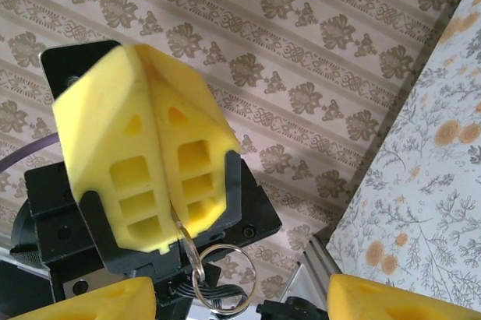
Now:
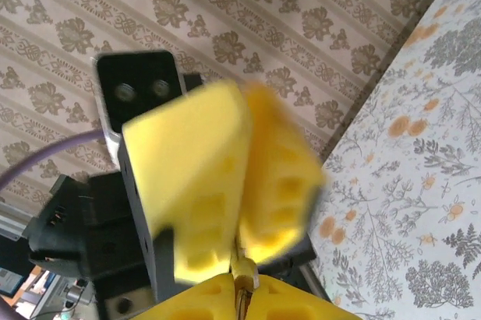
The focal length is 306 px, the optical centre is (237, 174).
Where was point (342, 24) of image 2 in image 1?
[365, 28]
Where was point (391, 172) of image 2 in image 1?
[445, 187]
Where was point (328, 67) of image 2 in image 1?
[355, 76]
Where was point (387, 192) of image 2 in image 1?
[442, 212]
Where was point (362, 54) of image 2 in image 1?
[391, 57]
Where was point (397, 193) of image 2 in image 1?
[456, 213]
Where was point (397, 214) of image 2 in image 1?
[460, 238]
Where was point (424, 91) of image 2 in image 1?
[472, 90]
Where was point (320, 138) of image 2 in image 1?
[355, 152]
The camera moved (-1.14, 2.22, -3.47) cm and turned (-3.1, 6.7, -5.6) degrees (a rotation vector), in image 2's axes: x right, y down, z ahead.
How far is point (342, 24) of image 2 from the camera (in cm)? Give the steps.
Same point in image 1: (365, 28)
Lens distortion: small
Corrected for the turn = (365, 28) rotated by (3.1, -6.7, 5.6) degrees = (341, 25)
Parallax in x = 341 - 342 = -1 px, too small to triangulate
Depth ≈ 64.9 cm
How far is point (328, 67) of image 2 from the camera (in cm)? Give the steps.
Same point in image 1: (355, 76)
Lens distortion: small
Corrected for the turn = (355, 76) rotated by (3.1, -6.7, 5.6) degrees = (327, 72)
Parallax in y = 72 - 67 = 5 px, too small to triangulate
Depth ≈ 67.2 cm
